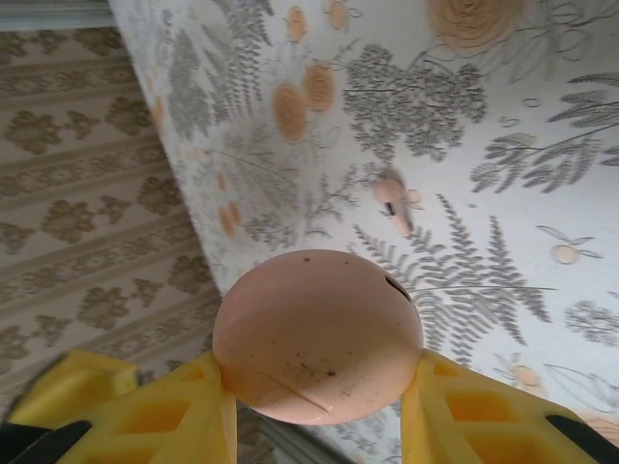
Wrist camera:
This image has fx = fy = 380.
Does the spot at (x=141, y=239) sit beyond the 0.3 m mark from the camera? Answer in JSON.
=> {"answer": true}
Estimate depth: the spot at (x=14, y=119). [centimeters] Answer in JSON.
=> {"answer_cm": 55.2}
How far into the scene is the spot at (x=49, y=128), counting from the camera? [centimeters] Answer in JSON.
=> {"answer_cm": 57.2}
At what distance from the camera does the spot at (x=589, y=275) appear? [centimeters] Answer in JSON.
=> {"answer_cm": 13.8}
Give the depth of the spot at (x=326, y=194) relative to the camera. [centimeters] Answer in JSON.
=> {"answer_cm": 25.9}
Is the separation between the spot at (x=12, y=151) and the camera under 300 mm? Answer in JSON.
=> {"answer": false}
